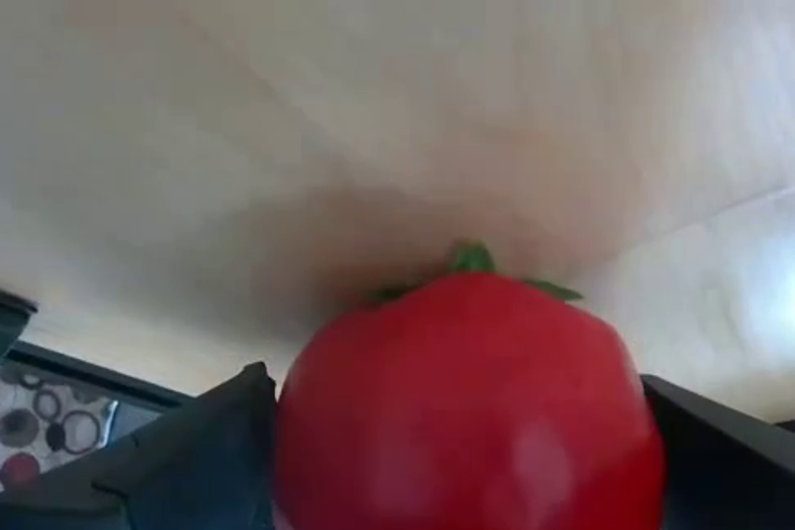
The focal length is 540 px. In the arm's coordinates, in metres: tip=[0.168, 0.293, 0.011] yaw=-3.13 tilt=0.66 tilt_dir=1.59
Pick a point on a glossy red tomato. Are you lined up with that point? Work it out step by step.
Glossy red tomato: pixel (469, 451)
Spot straight below the gripper: (458, 325)
Error right in the picture ≈ -0.003 m
Error up in the picture ≈ 0.030 m (as if seen from straight overhead; perspective puts the point's pixel below the landing spot)
Picture right, in the arm's axes = (cos(yaw), sin(yaw)) = (cos(-3.13), sin(-3.13)) = (-1.000, -0.012)
Picture up, in the arm's axes = (-sin(yaw), cos(yaw)) = (0.012, -1.000)
Move = error right × picture right + error up × picture up = -0.003 × (-1.000, -0.012) + 0.030 × (0.012, -1.000) = (0.003, -0.030) m
New position = tip + move = (0.168, 0.293) + (0.003, -0.030) = (0.171, 0.263) m
Distance to move = √(0.003² + (-0.030)²) = 0.030 m
Lined up (within 0.02 m)? 0.030 ≥ 0.02, so no
